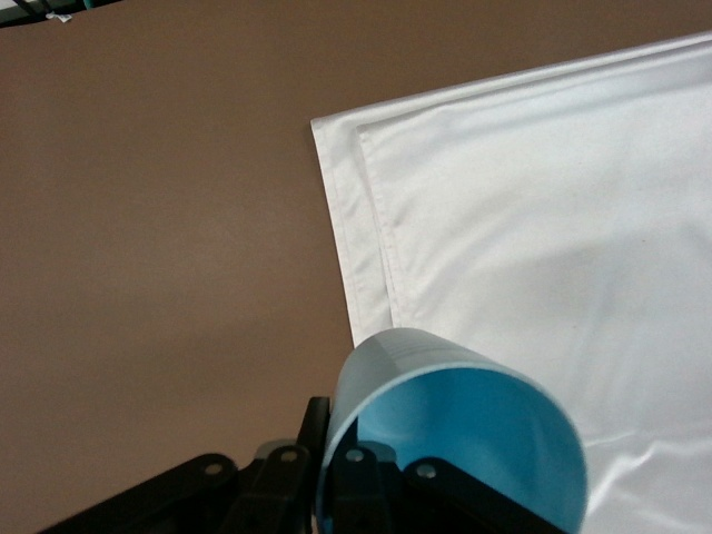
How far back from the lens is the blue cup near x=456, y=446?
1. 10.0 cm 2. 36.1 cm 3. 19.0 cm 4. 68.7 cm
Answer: 3
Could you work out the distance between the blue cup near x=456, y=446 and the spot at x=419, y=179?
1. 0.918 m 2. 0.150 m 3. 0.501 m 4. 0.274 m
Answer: 4
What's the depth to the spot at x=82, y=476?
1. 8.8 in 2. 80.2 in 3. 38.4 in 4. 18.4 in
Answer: 4
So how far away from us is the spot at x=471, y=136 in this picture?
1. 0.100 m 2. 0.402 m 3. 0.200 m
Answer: 2
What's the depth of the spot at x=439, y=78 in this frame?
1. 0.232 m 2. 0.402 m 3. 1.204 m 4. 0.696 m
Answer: 2
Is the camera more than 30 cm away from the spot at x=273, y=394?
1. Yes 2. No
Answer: 1
